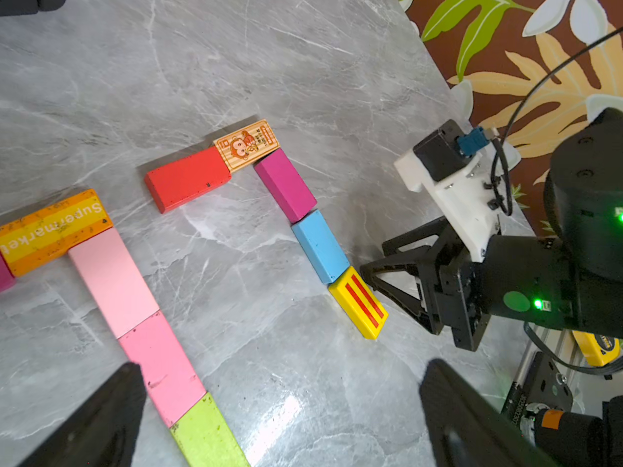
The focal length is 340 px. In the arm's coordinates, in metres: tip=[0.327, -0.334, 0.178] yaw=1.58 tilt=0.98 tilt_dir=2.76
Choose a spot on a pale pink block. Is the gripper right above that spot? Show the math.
Pale pink block: at (152, 348)
Going straight down, the gripper lands at: (166, 363)
Gap right in the picture: about -0.010 m
Gap up in the picture: about 0.008 m
Picture right, in the arm's axes = (cos(yaw), sin(yaw)) = (cos(1.58), sin(1.58)) = (-0.009, 1.000)
Picture up, in the arm's axes = (-sin(yaw), cos(yaw)) = (-1.000, -0.009)
Move = gap right * picture right + gap up * picture up = -0.010 * (-0.009, 1.000) + 0.008 * (-1.000, -0.009) = (-0.008, -0.010) m
New position = tip + move = (0.327, -0.334) + (-0.008, -0.010) = (0.319, -0.344) m
Distance to move = sqrt((-0.008)^2 + (-0.010)^2) = 0.013 m
Lined up (within 0.02 m)? 0.013 < 0.02, so yes
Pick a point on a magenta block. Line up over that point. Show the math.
Magenta block: at (276, 169)
Going straight down, the gripper lands at: (166, 363)
Gap right in the picture: about 0.075 m
Gap up in the picture: about 0.147 m
Picture right, in the arm's axes = (cos(yaw), sin(yaw)) = (cos(1.58), sin(1.58)) = (-0.009, 1.000)
Picture up, in the arm's axes = (-sin(yaw), cos(yaw)) = (-1.000, -0.009)
Move = gap right * picture right + gap up * picture up = 0.075 * (-0.009, 1.000) + 0.147 * (-1.000, -0.009) = (-0.148, 0.074) m
New position = tip + move = (0.327, -0.334) + (-0.148, 0.074) = (0.179, -0.260) m
Distance to move = sqrt((-0.148)^2 + 0.074^2) = 0.165 m
Lined up before the move (within 0.02 m)? 0.165 >= 0.02, so no
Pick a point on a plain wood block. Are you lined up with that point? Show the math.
Plain wood block: at (102, 260)
Going straight down, the gripper lands at: (166, 363)
Gap right in the picture: about -0.047 m
Gap up in the picture: about 0.056 m
Picture right, in the arm's axes = (cos(yaw), sin(yaw)) = (cos(1.58), sin(1.58)) = (-0.009, 1.000)
Picture up, in the arm's axes = (-sin(yaw), cos(yaw)) = (-1.000, -0.009)
Move = gap right * picture right + gap up * picture up = -0.047 * (-0.009, 1.000) + 0.056 * (-1.000, -0.009) = (-0.056, -0.048) m
New position = tip + move = (0.327, -0.334) + (-0.056, -0.048) = (0.271, -0.382) m
Distance to move = sqrt((-0.056)^2 + (-0.048)^2) = 0.074 m
Lined up (within 0.02 m)? 0.074 >= 0.02, so no
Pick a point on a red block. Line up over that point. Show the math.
Red block: at (199, 173)
Going straight down, the gripper lands at: (166, 363)
Gap right in the picture: about 0.007 m
Gap up in the picture: about 0.127 m
Picture right, in the arm's axes = (cos(yaw), sin(yaw)) = (cos(1.58), sin(1.58)) = (-0.009, 1.000)
Picture up, in the arm's axes = (-sin(yaw), cos(yaw)) = (-1.000, -0.009)
Move = gap right * picture right + gap up * picture up = 0.007 * (-0.009, 1.000) + 0.127 * (-1.000, -0.009) = (-0.127, 0.006) m
New position = tip + move = (0.327, -0.334) + (-0.127, 0.006) = (0.200, -0.328) m
Distance to move = sqrt((-0.127)^2 + 0.006^2) = 0.127 m
Lined up before the move (within 0.02 m)? 0.127 >= 0.02, so no
